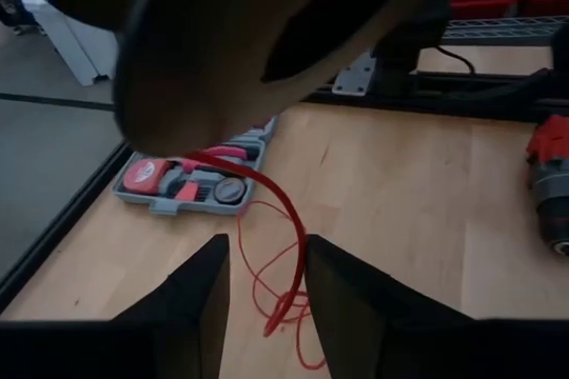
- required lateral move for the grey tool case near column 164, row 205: Left
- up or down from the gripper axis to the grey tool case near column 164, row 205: Down
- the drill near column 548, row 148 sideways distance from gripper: 31 centimetres to the right
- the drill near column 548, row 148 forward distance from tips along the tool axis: 24 centimetres
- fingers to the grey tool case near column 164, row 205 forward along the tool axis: 31 centimetres
